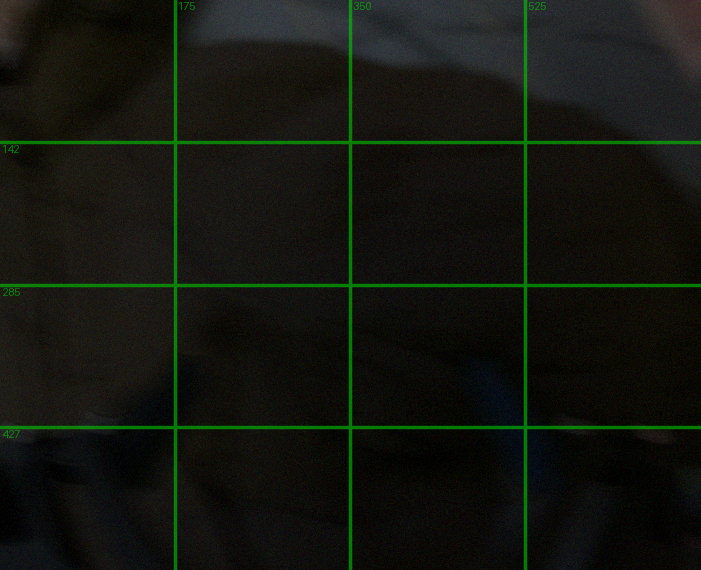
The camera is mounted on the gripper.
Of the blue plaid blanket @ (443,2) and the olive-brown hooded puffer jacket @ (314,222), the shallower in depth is the olive-brown hooded puffer jacket.
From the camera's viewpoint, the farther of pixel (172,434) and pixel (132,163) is pixel (132,163).
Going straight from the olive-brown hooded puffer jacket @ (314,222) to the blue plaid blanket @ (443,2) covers 0.223 metres.
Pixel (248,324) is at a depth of 0.157 metres.
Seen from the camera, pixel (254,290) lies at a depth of 0.152 metres.
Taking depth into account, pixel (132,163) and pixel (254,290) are 0.124 metres apart.
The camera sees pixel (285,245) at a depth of 0.146 metres.
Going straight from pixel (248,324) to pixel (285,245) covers 0.044 metres.
